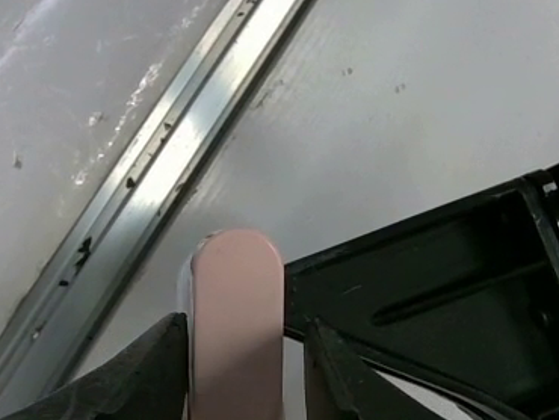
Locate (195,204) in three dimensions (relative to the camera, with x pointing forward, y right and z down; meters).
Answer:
(0.378, -0.054, -0.003)

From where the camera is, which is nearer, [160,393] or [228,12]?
[160,393]

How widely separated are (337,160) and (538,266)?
0.840 ft

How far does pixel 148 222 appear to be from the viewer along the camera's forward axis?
0.369 metres

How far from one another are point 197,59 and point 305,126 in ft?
0.272

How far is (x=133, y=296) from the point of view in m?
0.364

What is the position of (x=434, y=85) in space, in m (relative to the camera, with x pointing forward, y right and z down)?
(0.437, 0.111, -0.089)

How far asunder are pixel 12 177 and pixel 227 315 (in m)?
0.245

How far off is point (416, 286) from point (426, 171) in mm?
278

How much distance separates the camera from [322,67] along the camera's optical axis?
0.407 metres

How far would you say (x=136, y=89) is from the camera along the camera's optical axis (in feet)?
1.182

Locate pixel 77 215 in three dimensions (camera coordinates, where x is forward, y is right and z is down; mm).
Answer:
(349, -120, 3)

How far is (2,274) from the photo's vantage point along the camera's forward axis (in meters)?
0.333

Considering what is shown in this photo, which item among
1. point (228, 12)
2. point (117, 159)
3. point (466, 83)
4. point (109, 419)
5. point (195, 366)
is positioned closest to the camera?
point (109, 419)

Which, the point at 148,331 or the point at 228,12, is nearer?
the point at 148,331

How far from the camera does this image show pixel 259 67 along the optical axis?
1.294 feet

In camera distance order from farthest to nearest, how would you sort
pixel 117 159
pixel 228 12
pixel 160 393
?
1. pixel 228 12
2. pixel 117 159
3. pixel 160 393

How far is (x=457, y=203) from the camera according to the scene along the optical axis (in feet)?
0.544

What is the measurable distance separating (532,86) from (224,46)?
0.799 ft

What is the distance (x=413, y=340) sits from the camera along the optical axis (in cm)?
16.7

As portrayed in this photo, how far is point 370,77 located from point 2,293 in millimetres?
276

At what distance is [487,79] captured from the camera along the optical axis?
45.2 cm

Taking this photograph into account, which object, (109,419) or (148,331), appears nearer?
(109,419)
